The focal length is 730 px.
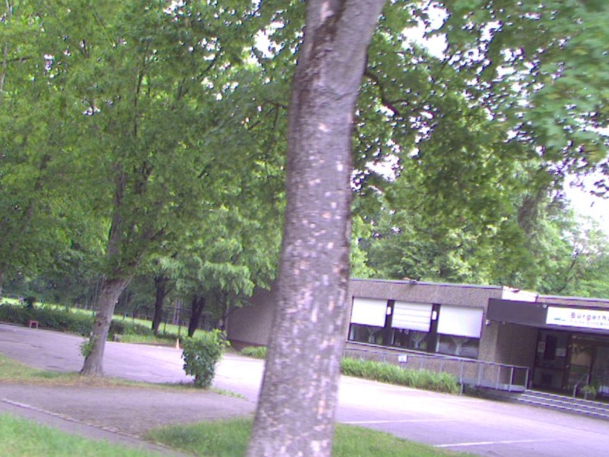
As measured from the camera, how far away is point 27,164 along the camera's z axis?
16051 millimetres

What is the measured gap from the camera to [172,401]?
15.8 meters

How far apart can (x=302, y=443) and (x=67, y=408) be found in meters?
9.08

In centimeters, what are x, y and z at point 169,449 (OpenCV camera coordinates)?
(-207, 327, 1089)

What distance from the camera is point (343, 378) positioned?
568 cm

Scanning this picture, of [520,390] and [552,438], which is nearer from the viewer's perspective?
[552,438]

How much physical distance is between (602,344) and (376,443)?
19405 millimetres

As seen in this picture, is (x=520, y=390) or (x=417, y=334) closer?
(x=520, y=390)

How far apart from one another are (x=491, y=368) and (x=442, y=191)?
20817 millimetres

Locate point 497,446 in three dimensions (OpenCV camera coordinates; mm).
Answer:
(4161, 4565, 15908)

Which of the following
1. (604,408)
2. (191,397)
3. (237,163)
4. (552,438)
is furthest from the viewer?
(604,408)

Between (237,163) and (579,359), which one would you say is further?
(579,359)

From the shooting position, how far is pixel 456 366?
3139cm

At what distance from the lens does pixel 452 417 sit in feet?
67.5

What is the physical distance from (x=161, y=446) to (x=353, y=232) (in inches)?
268

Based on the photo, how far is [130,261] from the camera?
17028 mm

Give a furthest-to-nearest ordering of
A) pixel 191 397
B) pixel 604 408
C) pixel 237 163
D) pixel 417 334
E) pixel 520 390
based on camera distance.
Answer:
pixel 417 334 → pixel 520 390 → pixel 604 408 → pixel 191 397 → pixel 237 163

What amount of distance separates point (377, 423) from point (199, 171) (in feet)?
23.8

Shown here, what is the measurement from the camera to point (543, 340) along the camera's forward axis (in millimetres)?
32654

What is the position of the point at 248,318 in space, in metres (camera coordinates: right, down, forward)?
(-3.25, 4.98, 42.07)

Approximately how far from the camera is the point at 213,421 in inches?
527

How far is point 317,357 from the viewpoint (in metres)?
5.38

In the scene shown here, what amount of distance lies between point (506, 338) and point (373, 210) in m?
20.6
